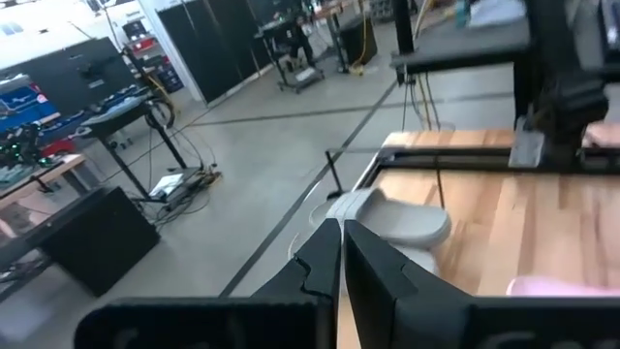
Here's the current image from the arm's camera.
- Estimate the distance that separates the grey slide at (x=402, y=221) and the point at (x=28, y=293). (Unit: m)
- 3.60 metres.
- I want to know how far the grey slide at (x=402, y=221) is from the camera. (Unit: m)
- 0.52 metres.
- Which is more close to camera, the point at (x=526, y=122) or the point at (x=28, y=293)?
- The point at (x=526, y=122).
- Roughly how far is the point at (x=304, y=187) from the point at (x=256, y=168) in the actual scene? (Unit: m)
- 0.85 metres.
